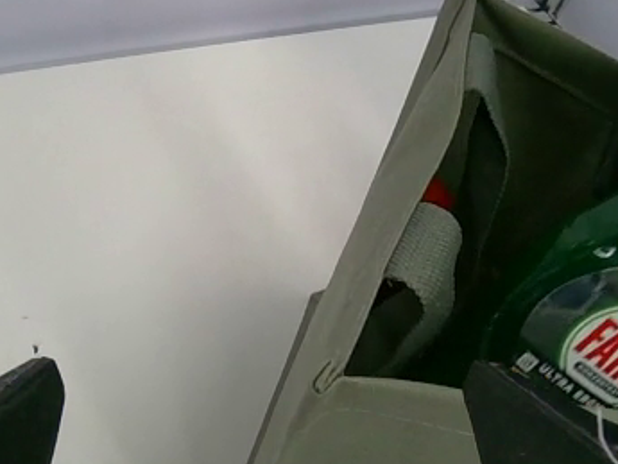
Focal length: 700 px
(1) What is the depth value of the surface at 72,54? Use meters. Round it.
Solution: It's about 0.70 m away.
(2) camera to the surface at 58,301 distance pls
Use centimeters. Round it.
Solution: I'd estimate 53 cm.
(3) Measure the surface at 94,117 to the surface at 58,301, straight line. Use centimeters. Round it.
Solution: It comes to 20 cm.
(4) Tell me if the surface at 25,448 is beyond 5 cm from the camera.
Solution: Yes
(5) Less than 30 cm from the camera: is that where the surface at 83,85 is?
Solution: No
